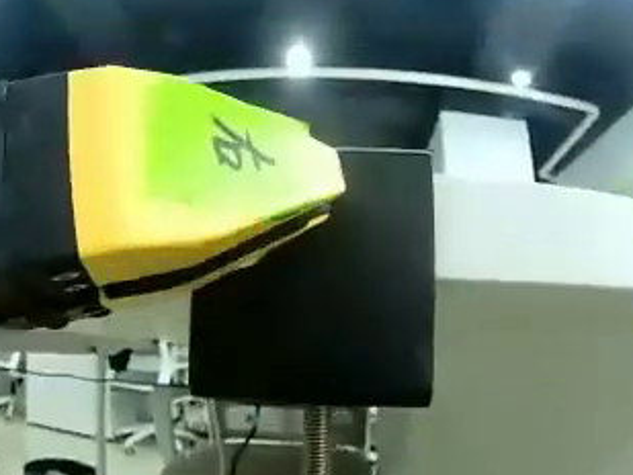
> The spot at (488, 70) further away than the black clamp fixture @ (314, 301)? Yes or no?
yes
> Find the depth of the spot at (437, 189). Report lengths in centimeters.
~8.9 cm
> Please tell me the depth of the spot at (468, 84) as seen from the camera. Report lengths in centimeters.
~303.1 cm
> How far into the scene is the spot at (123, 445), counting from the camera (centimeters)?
~240.6 cm
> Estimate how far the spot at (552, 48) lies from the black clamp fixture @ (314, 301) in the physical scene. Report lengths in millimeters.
~3481 mm
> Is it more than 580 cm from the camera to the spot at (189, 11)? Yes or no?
no
